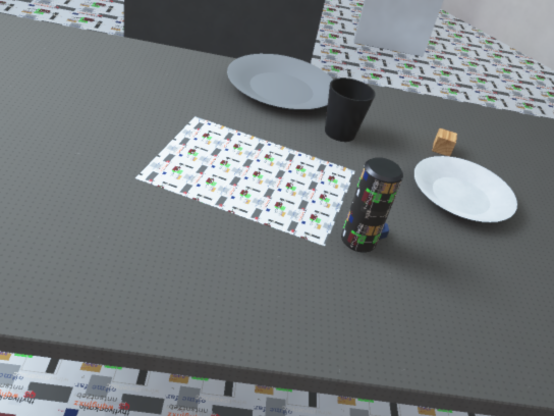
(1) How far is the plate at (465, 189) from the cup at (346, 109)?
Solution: 24.8 centimeters
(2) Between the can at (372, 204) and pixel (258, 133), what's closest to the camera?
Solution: The can at (372, 204)
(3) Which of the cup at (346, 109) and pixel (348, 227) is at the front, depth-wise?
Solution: Pixel (348, 227)
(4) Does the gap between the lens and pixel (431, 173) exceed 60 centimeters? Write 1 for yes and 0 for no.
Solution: 1
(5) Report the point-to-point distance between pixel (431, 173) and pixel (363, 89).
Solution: 19.7 centimeters
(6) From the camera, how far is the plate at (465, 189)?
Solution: 99.4 centimeters
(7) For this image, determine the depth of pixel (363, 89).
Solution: 104.3 centimeters
